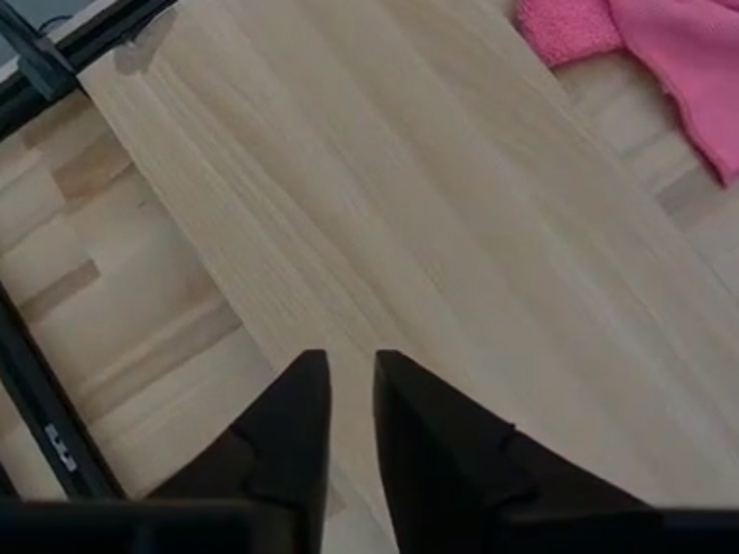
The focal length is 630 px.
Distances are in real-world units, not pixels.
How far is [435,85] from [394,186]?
2.17 inches

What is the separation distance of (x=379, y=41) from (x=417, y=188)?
0.079m

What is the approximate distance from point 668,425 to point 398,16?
236 millimetres

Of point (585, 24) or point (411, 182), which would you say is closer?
point (411, 182)

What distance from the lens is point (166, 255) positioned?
352mm

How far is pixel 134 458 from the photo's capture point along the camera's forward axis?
34.0 centimetres

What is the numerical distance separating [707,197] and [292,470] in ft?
1.170

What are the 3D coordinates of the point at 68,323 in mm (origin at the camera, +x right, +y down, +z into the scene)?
(-177, 27, 348)

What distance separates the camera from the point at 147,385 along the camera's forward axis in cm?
34.5

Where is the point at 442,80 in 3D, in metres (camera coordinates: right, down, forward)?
(0.036, -0.099, 0.319)

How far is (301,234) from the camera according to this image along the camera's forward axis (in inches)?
12.23

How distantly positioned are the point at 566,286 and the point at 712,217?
0.111 meters

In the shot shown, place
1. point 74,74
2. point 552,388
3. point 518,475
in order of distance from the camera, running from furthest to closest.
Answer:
point 74,74, point 552,388, point 518,475

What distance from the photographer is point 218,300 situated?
35.0 centimetres

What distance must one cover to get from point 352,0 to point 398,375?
27.9cm

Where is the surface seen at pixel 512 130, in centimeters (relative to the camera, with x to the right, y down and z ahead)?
(6.9, -7.2, 31.7)

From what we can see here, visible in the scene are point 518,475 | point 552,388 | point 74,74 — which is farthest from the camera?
point 74,74

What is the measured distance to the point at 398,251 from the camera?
310 millimetres

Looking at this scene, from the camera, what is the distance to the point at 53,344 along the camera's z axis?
346mm

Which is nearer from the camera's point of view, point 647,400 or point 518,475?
point 518,475

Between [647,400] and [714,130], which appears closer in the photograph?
[647,400]

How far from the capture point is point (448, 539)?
71 mm

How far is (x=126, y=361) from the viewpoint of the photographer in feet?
1.135
